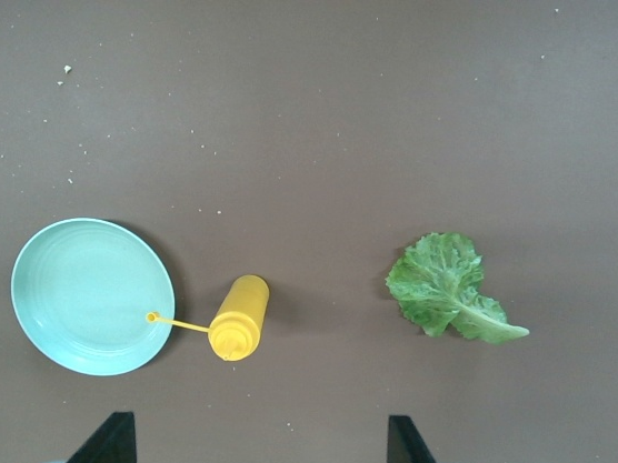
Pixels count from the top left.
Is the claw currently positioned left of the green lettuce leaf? yep
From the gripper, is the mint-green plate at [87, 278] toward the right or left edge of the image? left
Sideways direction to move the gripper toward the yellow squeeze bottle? left
